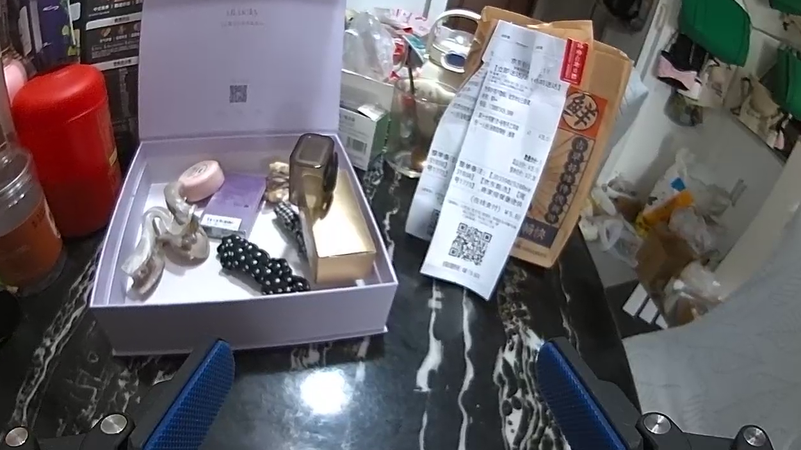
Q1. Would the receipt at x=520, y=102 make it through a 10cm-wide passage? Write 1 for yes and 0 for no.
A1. 1

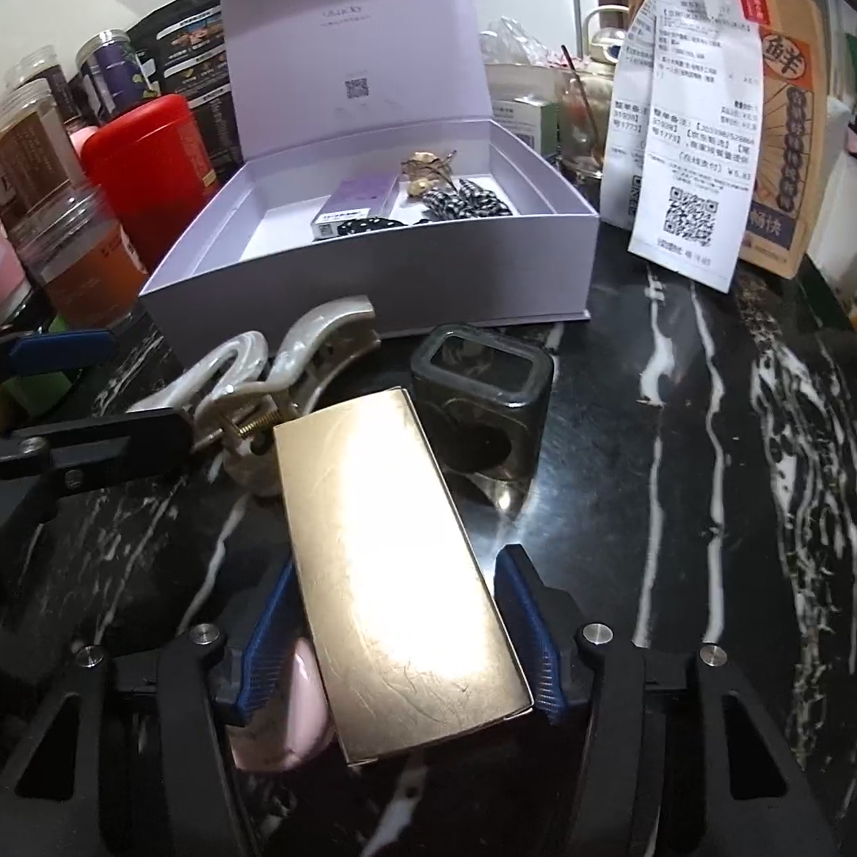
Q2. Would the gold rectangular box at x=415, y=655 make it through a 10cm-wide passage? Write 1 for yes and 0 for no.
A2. 1

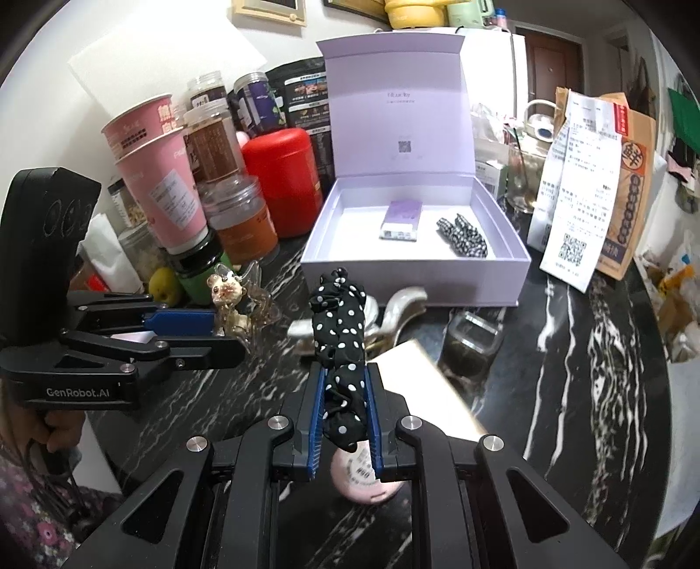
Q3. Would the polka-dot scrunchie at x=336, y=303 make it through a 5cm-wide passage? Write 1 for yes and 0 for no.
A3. 1

